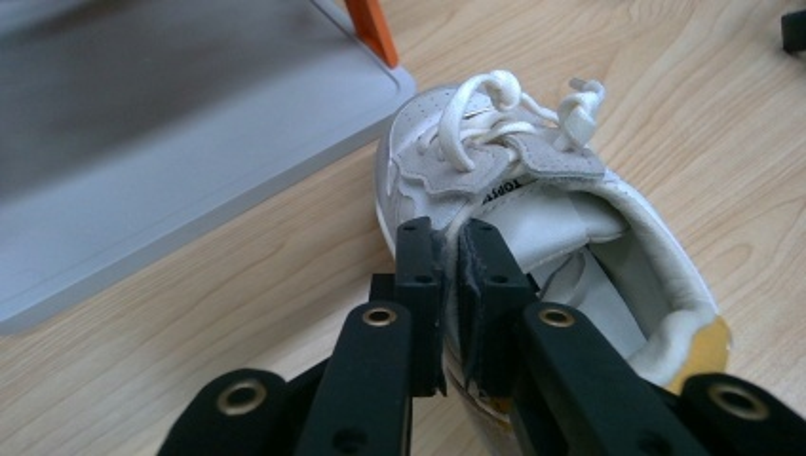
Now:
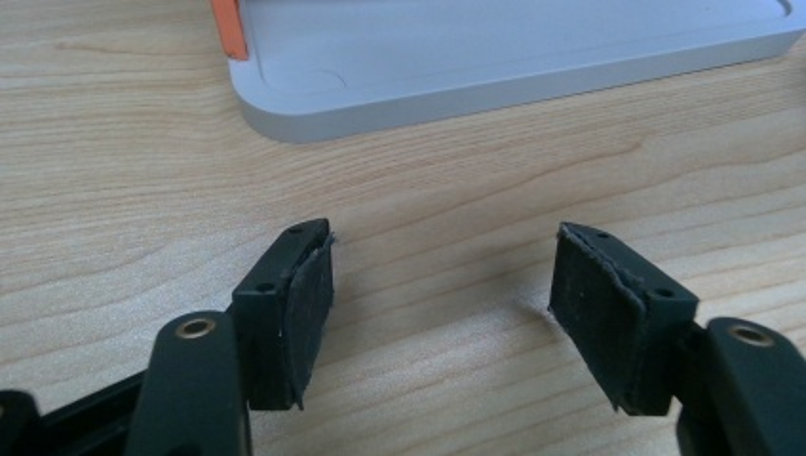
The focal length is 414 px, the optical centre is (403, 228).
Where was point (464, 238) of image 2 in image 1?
[146, 369]
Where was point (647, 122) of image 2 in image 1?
[292, 222]
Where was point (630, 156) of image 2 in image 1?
[274, 258]
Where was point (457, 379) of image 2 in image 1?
out of view
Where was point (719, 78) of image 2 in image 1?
[354, 161]
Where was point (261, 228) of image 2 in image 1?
out of view
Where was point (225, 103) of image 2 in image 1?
out of view
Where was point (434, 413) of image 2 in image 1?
out of view
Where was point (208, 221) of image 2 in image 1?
out of view
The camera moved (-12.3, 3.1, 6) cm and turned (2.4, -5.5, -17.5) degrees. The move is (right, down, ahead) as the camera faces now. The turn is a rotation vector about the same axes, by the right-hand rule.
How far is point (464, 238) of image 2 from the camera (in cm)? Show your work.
In image 1: (146, 369)
Lens distortion: small
Corrected for the turn = (146, 369) rotated by (-2.4, 5.5, 17.5) degrees = (164, 305)
Parallax in x = 164 − 464 = -300 px
Pixels from centre = 164 − 403 = -239 px
Depth = (focal length × move right − pixels from centre × move ahead) / parallax = (414 × (-12.3) − (-239) × 6) / (-300) = (-5092.2 − (-1434)) / (-300) = -3658.2 / (-300) = 12.2 cm
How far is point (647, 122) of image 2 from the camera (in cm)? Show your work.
In image 1: (292, 222)
Lens distortion: small
Corrected for the turn = (292, 222) rotated by (-2.4, 5.5, 17.5) degrees = (337, 213)
Parallax in x = 337 − 647 = -310 px
Pixels from centre = 337 − 403 = -66 px
Depth = (focal length × move right − pixels from centre × move ahead) / parallax = (414 × (-12.3) − (-66) × 6) / (-310) = (-5092.2 − (-396)) / (-310) = -4696.2 / (-310) = 15.1 cm
